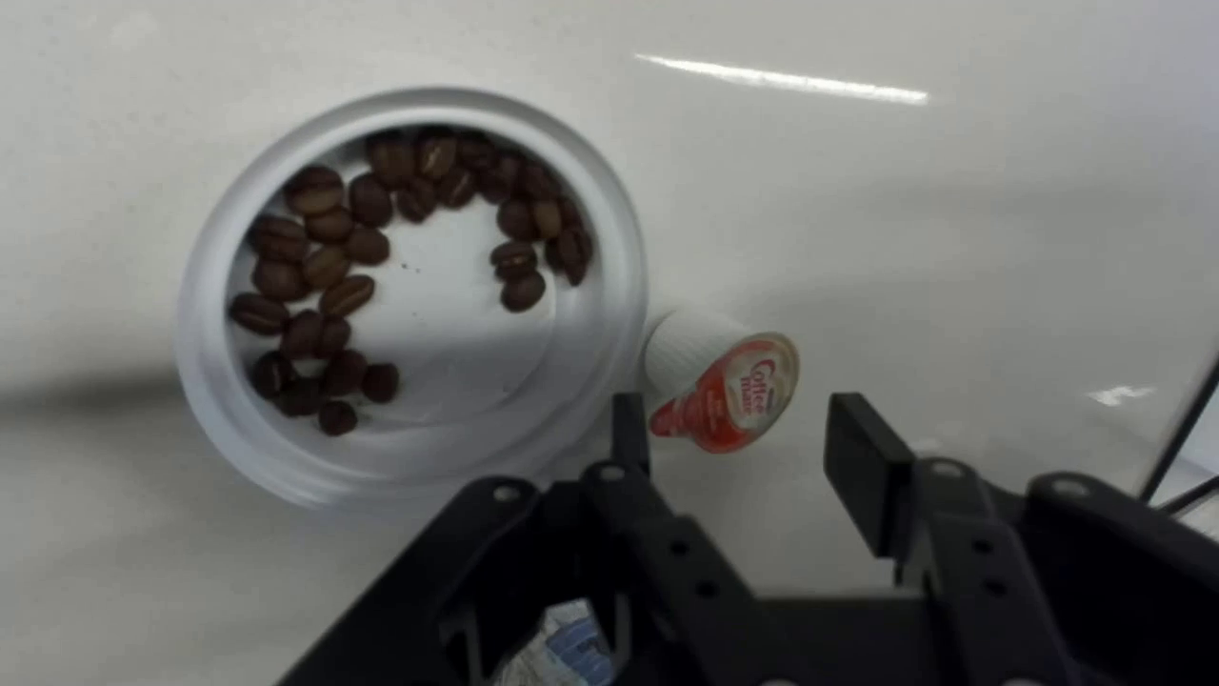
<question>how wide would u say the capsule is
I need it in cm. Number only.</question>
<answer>3.9</answer>
